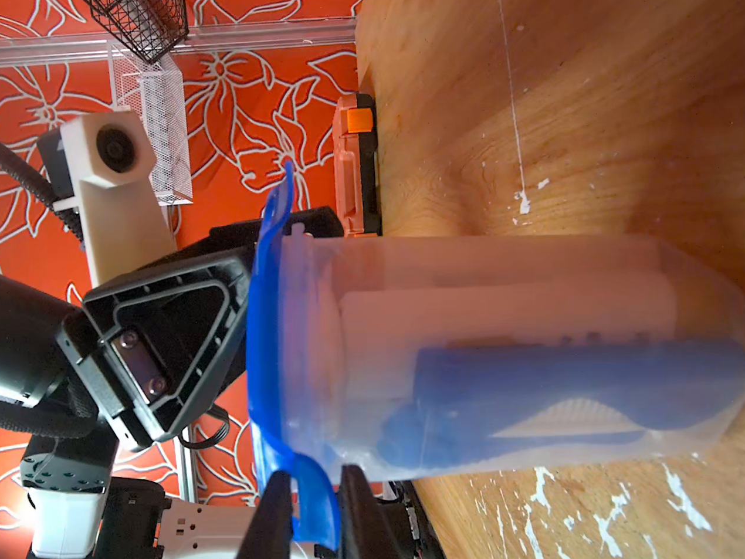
To center the blue tabbed lid on the tool axis, the gripper moves 0.5 in to the left and 0.3 in up.
For the fingertips to be even with the blue tabbed lid, the arm must advance 0.3 in.
